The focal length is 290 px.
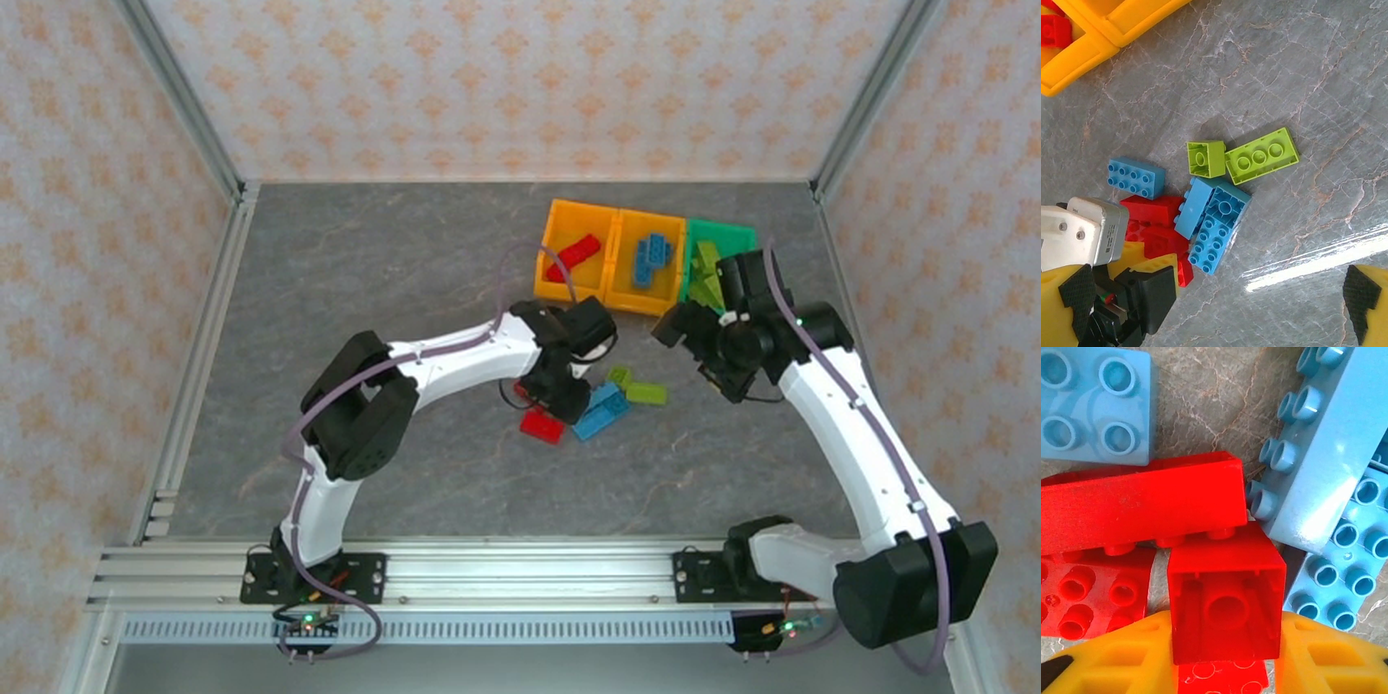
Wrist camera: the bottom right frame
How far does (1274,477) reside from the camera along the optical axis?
9.3 centimetres

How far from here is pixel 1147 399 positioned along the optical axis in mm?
81

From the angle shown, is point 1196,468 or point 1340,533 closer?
point 1196,468

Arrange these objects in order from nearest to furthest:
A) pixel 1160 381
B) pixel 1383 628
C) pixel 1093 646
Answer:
pixel 1093 646 < pixel 1160 381 < pixel 1383 628

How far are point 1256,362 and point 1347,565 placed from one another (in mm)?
80

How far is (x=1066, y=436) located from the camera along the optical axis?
0.271 ft

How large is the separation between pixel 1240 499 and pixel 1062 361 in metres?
0.06

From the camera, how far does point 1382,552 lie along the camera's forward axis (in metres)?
0.10

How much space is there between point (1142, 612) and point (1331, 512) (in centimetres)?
7.3

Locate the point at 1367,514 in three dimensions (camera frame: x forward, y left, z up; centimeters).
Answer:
(9.7, -5.3, 0.2)

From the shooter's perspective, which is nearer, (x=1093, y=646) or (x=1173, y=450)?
(x=1093, y=646)

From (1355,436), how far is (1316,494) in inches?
0.74

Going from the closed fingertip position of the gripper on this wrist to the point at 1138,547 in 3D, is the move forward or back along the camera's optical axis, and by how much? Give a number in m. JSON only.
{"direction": "forward", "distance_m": 0.019}

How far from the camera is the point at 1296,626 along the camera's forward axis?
0.08 metres

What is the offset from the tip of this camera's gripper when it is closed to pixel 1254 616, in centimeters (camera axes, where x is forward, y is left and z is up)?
(-1.0, -0.8, 0.7)

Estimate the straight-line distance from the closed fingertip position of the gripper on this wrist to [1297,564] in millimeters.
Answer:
35

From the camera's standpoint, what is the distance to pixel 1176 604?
0.257ft

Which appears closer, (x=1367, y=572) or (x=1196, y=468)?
(x=1196, y=468)

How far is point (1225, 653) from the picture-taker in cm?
8.0

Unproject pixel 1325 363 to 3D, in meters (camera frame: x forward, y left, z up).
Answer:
(0.077, -0.031, 0.043)

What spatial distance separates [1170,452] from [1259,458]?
0.03 m

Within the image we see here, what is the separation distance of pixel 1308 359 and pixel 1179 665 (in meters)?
0.10

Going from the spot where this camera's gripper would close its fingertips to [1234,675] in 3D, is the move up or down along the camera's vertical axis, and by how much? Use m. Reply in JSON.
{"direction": "down", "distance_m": 0.028}

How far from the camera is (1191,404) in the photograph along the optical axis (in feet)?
0.33

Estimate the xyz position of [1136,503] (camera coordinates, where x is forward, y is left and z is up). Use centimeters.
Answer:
(7.9, 2.1, 0.5)

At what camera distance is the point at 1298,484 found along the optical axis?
3.15 inches

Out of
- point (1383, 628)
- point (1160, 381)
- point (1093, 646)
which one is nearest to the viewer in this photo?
point (1093, 646)
